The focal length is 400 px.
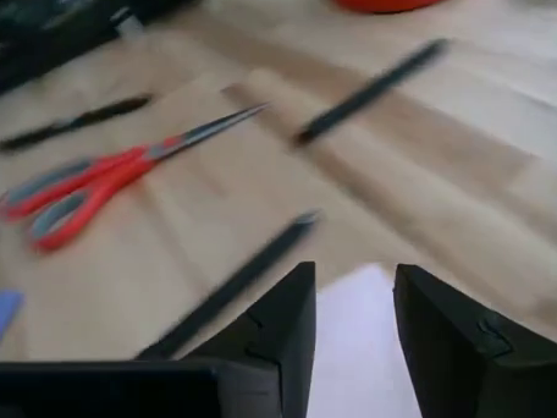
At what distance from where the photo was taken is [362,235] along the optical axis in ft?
0.671

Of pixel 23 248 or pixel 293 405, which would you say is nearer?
pixel 293 405

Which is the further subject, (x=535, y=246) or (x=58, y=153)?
(x=58, y=153)

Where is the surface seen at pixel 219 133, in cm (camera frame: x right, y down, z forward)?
(-4.3, -5.5, 30.1)

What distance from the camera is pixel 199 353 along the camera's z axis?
0.063 meters

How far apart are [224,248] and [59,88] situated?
1.051 feet

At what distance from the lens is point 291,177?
0.816ft

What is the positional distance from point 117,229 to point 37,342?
0.247 feet

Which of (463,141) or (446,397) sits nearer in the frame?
(446,397)

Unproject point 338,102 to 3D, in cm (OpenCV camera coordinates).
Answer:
(4.4, -7.7, 28.5)

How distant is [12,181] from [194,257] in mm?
203

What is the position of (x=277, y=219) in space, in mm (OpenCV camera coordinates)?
(0, 6, 230)

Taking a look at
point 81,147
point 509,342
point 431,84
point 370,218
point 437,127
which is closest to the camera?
point 509,342

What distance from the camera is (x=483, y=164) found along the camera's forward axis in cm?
21.0

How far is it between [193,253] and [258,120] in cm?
11.7

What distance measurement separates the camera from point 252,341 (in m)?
0.065

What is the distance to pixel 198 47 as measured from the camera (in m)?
0.410

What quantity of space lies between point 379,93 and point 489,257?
14.8 centimetres

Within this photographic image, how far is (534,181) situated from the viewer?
19.3cm

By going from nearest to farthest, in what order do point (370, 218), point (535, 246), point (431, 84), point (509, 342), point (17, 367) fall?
point (17, 367) → point (509, 342) → point (535, 246) → point (370, 218) → point (431, 84)

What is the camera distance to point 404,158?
23.0cm

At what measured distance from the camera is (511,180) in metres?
0.198

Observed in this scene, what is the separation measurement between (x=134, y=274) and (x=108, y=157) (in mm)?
110
